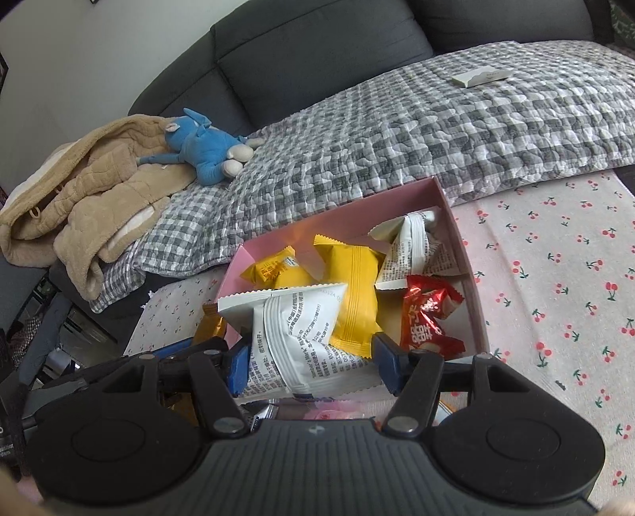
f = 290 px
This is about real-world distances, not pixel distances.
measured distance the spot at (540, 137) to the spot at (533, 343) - 22.1 centimetres.
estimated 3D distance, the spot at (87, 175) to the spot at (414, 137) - 87.0 centimetres.
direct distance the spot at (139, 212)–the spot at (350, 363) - 73.1 centimetres.
